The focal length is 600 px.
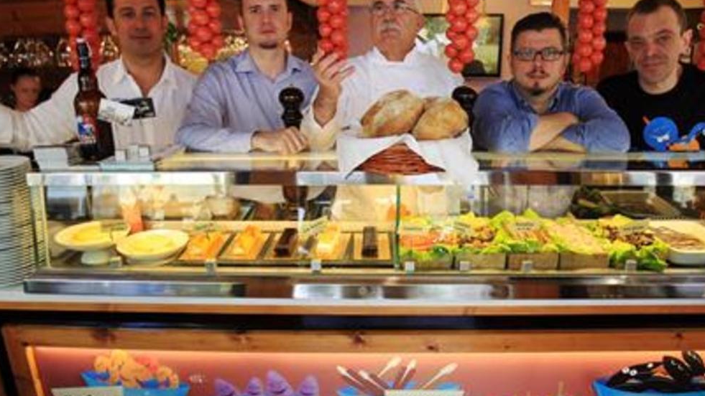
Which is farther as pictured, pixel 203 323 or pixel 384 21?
pixel 384 21

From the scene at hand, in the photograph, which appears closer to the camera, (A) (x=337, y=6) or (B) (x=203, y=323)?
(B) (x=203, y=323)

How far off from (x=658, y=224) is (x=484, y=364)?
1.00 metres

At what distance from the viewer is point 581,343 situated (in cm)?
227

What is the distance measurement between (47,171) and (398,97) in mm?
1364

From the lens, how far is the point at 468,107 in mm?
2411

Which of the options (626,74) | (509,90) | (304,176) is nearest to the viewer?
(304,176)

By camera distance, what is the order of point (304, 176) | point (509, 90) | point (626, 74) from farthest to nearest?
point (626, 74), point (509, 90), point (304, 176)

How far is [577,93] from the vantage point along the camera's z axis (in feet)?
9.78

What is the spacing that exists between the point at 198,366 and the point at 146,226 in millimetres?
633

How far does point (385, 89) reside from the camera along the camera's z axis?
342 centimetres

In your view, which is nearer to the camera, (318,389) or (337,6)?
(318,389)

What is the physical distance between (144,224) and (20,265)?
1.59 feet

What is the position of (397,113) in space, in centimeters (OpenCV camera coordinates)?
(17, -33, 233)

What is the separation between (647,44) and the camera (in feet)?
10.9

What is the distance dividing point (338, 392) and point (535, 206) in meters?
1.15

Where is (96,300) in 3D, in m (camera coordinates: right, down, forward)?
(-0.98, 0.39, 2.32)

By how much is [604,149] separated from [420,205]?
861 mm

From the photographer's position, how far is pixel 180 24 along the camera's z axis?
511 centimetres

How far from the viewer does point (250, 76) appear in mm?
3317

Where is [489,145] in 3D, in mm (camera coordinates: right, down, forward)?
(606, -233, 2631)

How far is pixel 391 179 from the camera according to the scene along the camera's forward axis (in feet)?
7.29

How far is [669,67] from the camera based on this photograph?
338 centimetres
